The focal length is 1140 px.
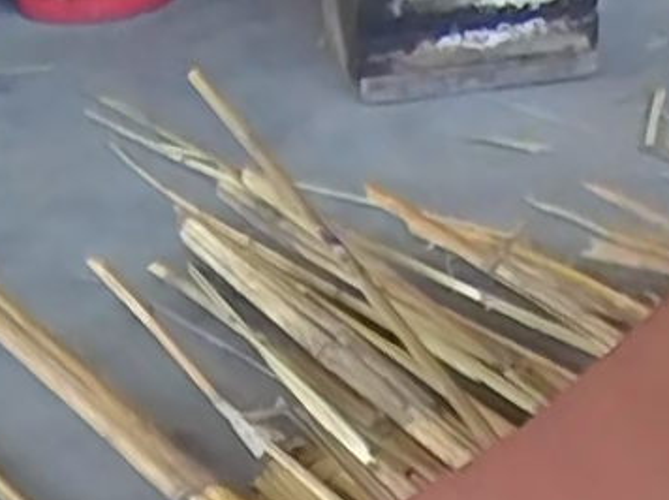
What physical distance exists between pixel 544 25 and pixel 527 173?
0.261 metres

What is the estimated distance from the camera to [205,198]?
105.5 centimetres

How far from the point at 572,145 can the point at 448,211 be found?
189 mm

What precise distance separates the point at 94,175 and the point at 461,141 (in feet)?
1.178

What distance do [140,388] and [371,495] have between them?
21.6 cm

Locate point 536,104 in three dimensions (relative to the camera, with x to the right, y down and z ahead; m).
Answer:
(0.209, -0.151, 1.194)

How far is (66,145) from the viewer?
1.167 m

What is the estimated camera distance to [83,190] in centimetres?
109.4

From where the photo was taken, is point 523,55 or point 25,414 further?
point 523,55

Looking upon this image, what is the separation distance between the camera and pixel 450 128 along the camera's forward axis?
1143 mm

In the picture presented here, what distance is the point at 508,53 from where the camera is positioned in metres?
1.216

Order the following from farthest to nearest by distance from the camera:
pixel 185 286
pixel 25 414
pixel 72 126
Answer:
pixel 72 126 > pixel 185 286 > pixel 25 414

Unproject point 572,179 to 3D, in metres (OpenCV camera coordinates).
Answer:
(0.206, -0.061, 1.003)

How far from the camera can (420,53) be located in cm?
119.8

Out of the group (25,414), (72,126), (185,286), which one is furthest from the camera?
(72,126)

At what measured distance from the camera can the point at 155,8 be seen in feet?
5.249

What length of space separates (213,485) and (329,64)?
0.844m

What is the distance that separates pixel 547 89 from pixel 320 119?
247 millimetres

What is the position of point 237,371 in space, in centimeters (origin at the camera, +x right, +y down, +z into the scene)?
(-6.3, 7.9, 73.9)

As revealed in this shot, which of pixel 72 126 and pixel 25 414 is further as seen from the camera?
pixel 72 126

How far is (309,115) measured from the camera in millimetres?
1189

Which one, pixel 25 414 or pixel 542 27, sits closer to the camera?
pixel 25 414

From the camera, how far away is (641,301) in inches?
28.72
